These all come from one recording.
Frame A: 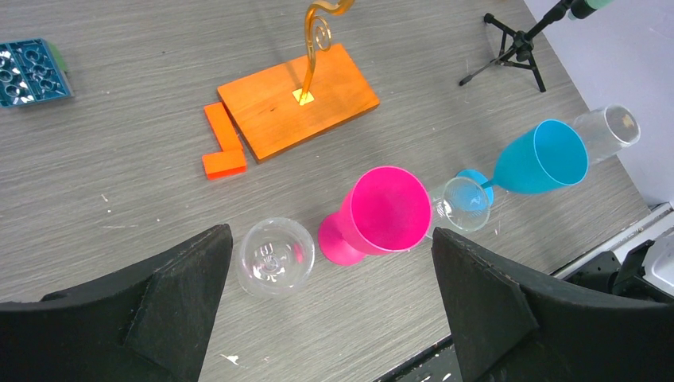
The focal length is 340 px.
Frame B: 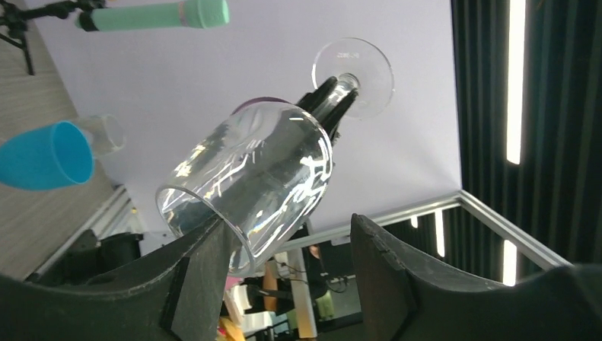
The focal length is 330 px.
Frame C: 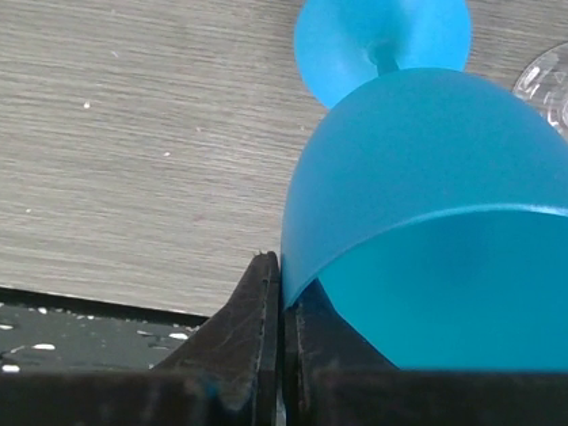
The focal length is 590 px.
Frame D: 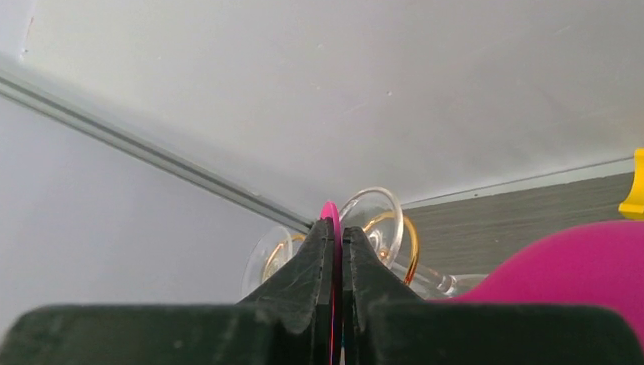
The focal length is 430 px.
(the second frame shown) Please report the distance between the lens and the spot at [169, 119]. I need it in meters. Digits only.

0.810

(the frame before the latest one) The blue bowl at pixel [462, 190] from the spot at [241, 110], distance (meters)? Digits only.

0.226

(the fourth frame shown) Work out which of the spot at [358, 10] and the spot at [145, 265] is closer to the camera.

spot at [358, 10]

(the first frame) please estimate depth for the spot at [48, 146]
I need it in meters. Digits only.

0.411

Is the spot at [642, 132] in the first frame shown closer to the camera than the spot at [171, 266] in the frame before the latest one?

no

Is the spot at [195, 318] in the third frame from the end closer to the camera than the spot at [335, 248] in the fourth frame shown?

yes

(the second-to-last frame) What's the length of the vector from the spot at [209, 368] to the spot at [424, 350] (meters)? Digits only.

0.084

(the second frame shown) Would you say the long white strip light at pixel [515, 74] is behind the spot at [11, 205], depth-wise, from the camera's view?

yes

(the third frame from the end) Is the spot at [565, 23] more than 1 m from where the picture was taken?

yes

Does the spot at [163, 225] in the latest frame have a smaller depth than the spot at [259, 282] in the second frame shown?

yes

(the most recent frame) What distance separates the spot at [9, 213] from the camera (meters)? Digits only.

0.686

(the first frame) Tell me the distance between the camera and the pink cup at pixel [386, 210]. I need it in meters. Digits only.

0.397

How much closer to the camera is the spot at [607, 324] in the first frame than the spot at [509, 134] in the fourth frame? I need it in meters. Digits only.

0.464

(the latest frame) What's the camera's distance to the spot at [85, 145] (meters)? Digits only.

0.764

